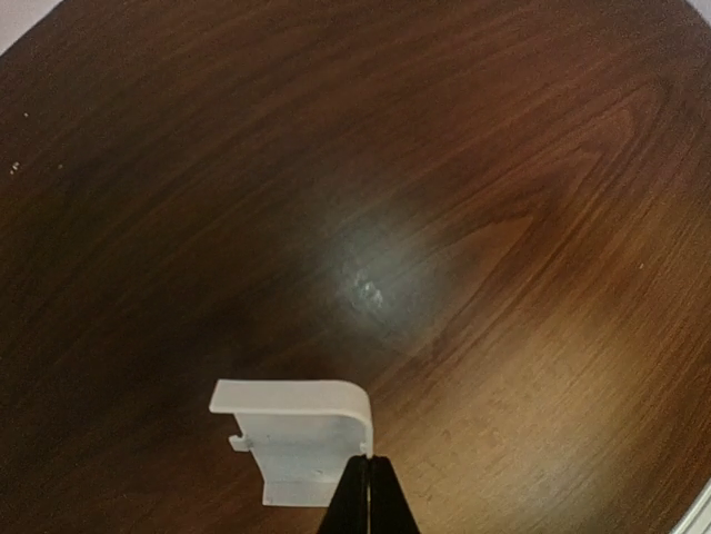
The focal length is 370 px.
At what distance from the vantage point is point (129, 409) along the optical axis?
0.569 ft

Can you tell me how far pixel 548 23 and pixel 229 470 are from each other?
15.08 inches

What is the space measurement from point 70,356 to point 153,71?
0.643ft

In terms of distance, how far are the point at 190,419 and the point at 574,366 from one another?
8.52 inches

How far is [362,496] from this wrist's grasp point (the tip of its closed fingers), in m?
0.022

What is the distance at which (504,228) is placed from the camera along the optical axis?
20.0 cm

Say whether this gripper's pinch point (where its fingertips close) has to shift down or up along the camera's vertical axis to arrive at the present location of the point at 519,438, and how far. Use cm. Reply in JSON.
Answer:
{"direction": "down", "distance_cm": 3.6}

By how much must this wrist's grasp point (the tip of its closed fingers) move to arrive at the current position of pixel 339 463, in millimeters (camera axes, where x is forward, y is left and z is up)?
(-1, 8, 4)

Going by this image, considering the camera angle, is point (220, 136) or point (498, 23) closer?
point (220, 136)

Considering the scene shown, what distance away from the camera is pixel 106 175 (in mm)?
193

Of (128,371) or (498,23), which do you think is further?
(498,23)

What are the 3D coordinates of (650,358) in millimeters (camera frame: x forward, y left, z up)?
(194, -188, -53)

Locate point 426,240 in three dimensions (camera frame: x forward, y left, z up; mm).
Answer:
(196, -32, 20)

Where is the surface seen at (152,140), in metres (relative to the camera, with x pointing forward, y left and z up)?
(0.198, 0.132, 0.086)

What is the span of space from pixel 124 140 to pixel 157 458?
19.5cm

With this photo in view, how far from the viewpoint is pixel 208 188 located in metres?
0.194

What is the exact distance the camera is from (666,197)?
213mm

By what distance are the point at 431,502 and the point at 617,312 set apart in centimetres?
15.8

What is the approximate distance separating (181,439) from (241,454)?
0.035 metres

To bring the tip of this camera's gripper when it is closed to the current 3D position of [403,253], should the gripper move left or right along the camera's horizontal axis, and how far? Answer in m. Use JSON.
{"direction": "right", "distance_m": 0.019}

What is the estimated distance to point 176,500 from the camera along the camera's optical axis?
0.167 m

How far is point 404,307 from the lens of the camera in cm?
19.0

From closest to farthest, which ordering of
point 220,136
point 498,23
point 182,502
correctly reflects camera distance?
point 182,502, point 220,136, point 498,23

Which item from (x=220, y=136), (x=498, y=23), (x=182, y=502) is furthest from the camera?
(x=498, y=23)

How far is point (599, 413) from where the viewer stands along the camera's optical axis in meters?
0.187

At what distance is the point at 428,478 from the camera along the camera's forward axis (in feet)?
0.582

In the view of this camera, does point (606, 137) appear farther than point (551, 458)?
Yes
